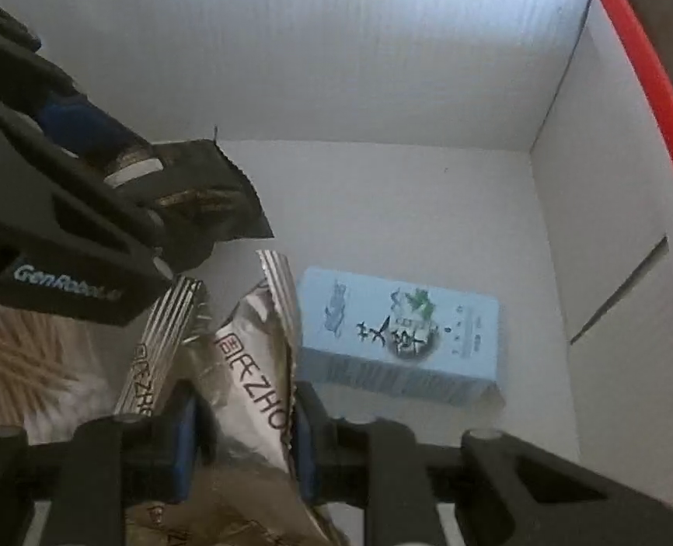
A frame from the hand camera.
The depth of the spot at (412,255) exceeds that of the blue carton at pixel (403,342) by 5.3 centimeters.
The silver packet at pixel (256,388) and the blue carton at pixel (403,342) sit about 7.0 centimeters from each other.
Looking through the camera, the silver packet at pixel (256,388) is about 11.9 centimeters away.
As the crow flies, the spot at (43,262) to the spot at (616,432) is 17.5 centimeters.
Going straight from the spot at (437,29) to the spot at (5,28) covers 15.1 centimeters.
The segment joining the spot at (200,398) and the spot at (583,280) has a length of 15.3 centimeters.
The estimated depth of the spot at (583,280) from the camera is 20.6 centimeters.
